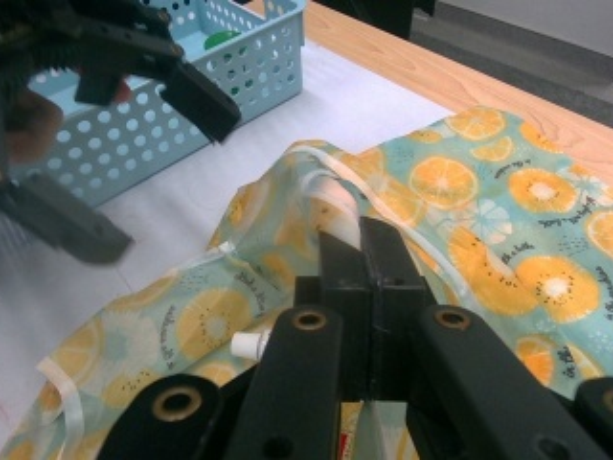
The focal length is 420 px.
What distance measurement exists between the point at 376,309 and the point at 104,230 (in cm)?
10.9

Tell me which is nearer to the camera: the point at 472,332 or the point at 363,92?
the point at 472,332

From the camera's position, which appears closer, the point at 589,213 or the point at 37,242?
the point at 589,213

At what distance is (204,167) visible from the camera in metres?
0.356

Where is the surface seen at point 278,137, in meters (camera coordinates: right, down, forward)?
(-0.024, -0.083, 0.372)

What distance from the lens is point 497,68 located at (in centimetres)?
149.3

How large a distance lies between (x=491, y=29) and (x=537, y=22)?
17.8 cm

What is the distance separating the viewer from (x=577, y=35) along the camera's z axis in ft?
4.553

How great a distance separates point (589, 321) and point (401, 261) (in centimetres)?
20.6

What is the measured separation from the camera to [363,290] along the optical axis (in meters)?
0.082

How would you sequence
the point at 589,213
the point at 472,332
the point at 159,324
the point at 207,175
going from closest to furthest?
the point at 472,332 < the point at 159,324 < the point at 589,213 < the point at 207,175

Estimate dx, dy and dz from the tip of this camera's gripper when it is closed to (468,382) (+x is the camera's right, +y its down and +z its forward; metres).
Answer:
(0.010, 0.014, -0.056)

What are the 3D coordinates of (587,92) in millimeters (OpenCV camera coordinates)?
(935, -457, 1351)

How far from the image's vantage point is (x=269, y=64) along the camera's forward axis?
14.11 inches

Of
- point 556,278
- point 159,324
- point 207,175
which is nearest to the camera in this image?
point 159,324

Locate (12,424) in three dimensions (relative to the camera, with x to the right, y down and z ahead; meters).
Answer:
(-0.166, 0.110, 0.238)

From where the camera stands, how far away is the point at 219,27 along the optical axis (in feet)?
1.565

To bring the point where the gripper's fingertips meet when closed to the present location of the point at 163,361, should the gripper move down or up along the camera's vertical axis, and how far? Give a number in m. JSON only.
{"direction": "down", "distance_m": 0.062}

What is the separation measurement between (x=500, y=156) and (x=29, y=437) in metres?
0.353

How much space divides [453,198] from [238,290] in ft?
0.551

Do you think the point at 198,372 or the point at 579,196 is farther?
the point at 579,196

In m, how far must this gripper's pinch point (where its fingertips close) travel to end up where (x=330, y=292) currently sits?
0.032

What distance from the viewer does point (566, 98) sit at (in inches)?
53.03

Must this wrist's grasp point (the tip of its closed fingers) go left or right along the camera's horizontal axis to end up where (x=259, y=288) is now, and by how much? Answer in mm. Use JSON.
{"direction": "left", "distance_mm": 39}

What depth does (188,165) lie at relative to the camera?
359mm

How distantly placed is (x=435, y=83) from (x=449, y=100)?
0.109ft

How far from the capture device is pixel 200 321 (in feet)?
0.760
